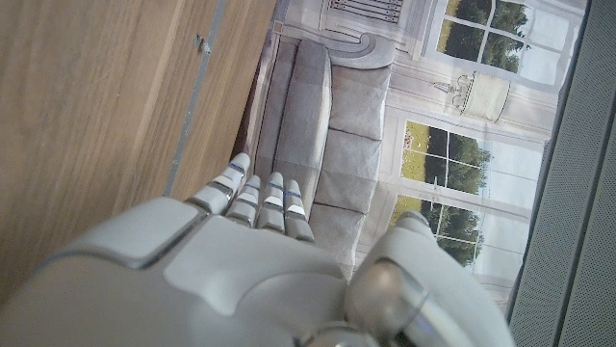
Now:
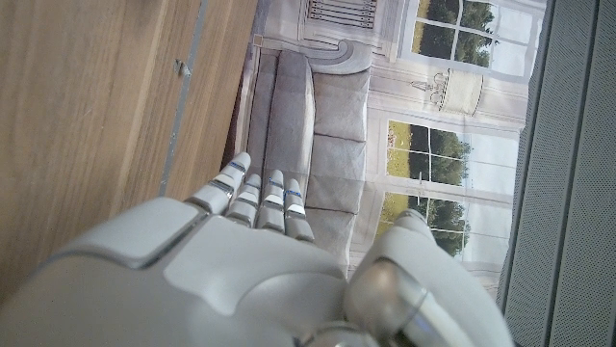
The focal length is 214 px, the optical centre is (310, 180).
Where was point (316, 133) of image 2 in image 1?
[330, 127]
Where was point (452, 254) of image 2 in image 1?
[462, 264]
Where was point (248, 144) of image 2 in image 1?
[261, 133]
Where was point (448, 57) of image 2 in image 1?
[474, 59]
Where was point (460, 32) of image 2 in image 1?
[490, 33]
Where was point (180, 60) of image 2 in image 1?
[201, 35]
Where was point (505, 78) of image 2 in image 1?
[534, 86]
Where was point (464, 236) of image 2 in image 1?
[476, 247]
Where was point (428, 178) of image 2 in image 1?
[444, 184]
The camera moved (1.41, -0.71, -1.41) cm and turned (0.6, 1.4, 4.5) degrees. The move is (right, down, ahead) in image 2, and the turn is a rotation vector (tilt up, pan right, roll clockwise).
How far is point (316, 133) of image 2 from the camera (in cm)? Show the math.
Same point in image 1: (330, 127)
Lens distortion: small
Without the rotation = (330, 127) rotated by (-0.6, -1.4, -4.5) degrees = (321, 128)
Parallax in x = 321 - 316 = 5 px, too small to triangulate
Depth ~ 56.4 cm
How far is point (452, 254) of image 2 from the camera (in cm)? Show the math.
Same point in image 1: (462, 264)
Lens distortion: small, but non-square pixels can throw off triangulation
Depth ~ 59.7 cm
